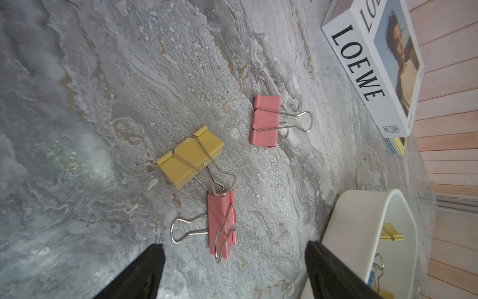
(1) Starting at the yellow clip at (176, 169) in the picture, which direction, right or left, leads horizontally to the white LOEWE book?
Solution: right
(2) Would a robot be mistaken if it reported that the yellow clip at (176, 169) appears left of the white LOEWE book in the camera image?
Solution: no
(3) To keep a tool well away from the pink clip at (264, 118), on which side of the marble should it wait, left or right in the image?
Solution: left
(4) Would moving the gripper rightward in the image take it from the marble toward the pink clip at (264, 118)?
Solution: yes
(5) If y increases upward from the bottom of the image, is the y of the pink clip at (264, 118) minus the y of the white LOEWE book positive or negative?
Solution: negative
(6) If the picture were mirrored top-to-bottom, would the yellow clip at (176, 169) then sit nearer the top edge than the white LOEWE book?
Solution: yes
